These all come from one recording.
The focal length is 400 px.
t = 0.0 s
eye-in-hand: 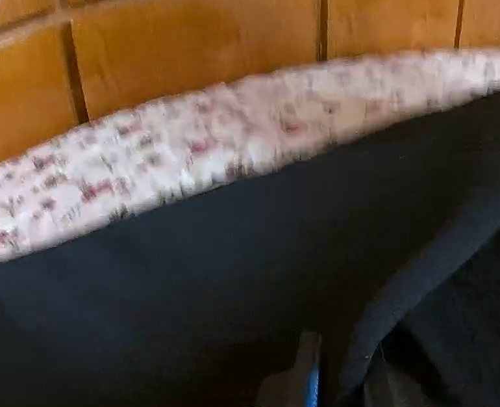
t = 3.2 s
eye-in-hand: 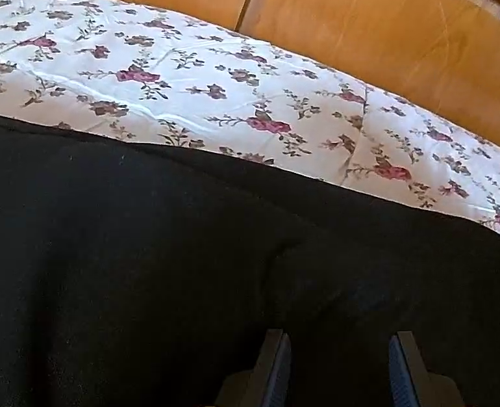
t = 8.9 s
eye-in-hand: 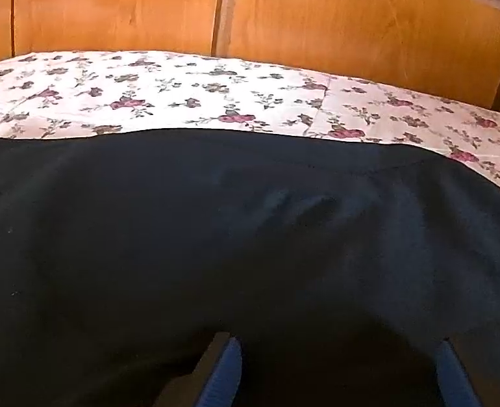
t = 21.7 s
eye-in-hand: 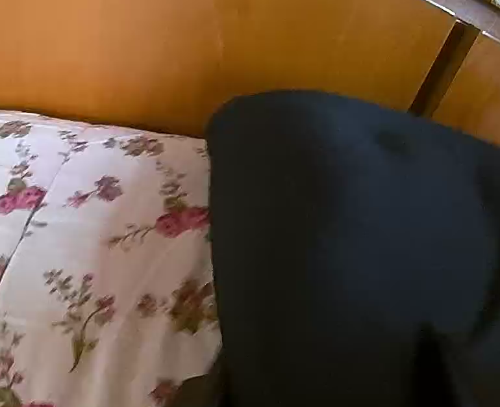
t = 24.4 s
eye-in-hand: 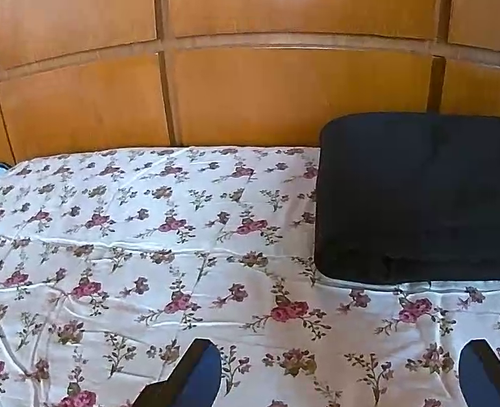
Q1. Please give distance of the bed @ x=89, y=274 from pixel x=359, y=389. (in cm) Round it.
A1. Approximately 27 centimeters.

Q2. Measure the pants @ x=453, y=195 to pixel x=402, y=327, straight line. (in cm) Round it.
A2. Roughly 13 centimeters.

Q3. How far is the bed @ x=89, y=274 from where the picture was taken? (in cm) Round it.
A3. That's 36 centimeters.

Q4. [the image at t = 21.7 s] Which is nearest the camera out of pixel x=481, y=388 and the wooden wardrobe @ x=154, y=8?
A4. Pixel x=481, y=388 is nearer.

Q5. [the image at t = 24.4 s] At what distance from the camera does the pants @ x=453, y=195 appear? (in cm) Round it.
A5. Roughly 31 centimeters from the viewpoint.

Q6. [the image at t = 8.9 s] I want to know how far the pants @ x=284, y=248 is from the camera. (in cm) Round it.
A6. It's roughly 15 centimeters from the lens.

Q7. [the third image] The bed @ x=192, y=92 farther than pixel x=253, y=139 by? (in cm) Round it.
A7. Depth difference is 14 centimeters.

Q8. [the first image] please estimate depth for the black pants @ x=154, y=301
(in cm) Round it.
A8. Looks like 19 centimeters.

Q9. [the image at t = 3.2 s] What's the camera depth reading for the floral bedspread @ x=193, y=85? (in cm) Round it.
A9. It's 27 centimeters away.

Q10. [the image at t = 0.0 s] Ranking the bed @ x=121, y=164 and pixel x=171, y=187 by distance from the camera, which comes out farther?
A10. That would be the bed @ x=121, y=164.

